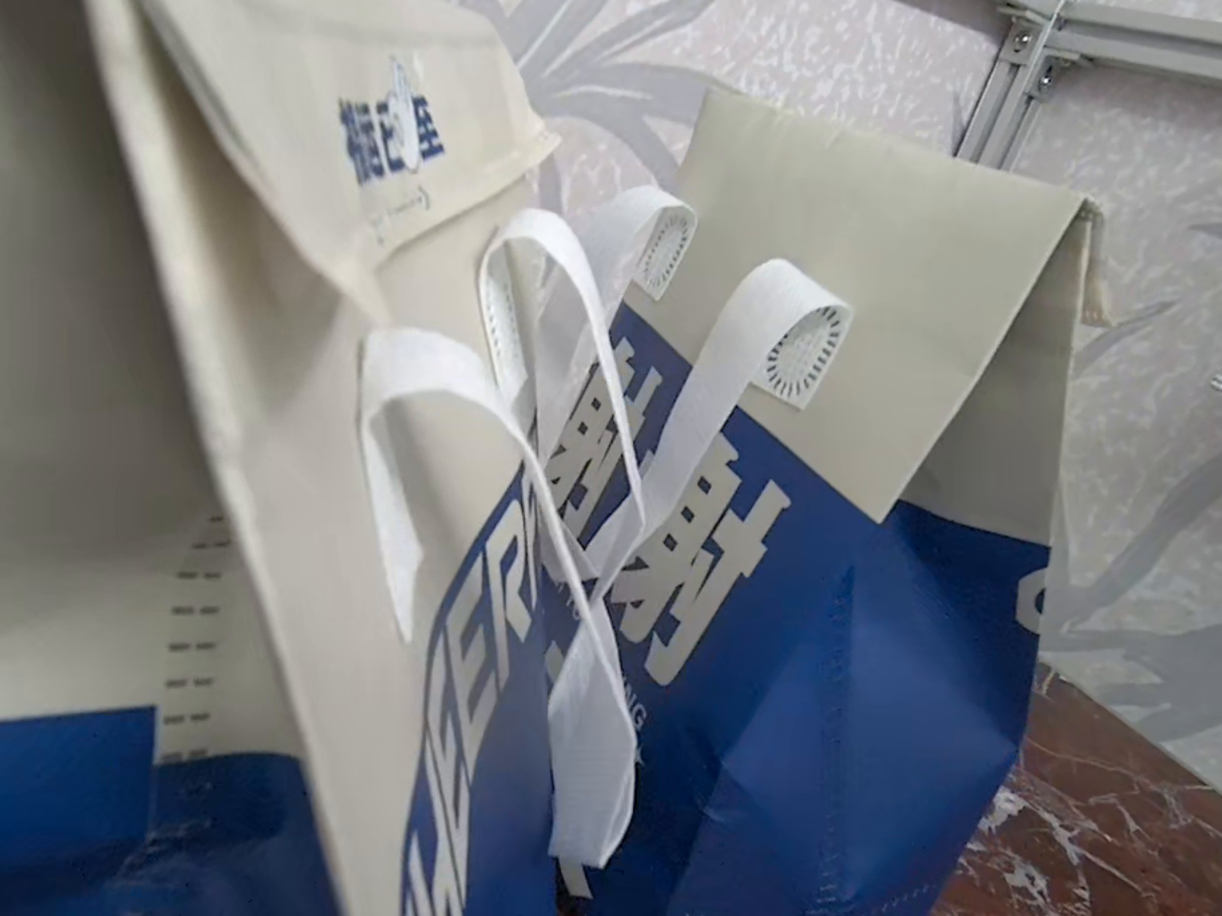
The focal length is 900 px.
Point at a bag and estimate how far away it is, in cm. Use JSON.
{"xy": [824, 596], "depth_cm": 23.6}
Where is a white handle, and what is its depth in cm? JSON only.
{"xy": [780, 295], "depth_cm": 24.2}
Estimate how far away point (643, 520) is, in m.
0.29
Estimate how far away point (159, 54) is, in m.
0.06
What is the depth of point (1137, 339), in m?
0.67
